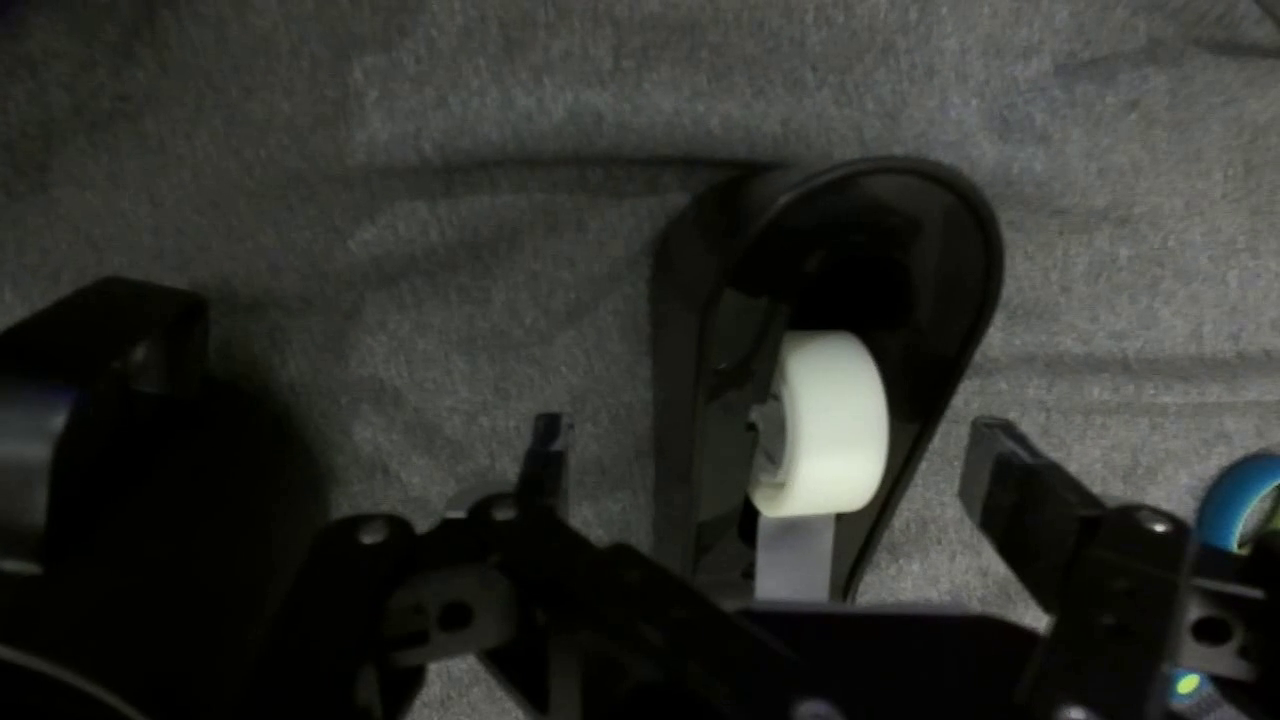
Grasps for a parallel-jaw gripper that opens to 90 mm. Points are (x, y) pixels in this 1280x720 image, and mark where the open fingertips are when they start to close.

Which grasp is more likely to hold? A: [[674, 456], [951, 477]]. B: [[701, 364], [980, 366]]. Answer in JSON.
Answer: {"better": "A", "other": "slips"}

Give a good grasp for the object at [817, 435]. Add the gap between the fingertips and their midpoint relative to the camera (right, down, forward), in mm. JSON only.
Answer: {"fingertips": [[726, 452], [914, 451]], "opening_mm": 43, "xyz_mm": [40, 20, 163]}

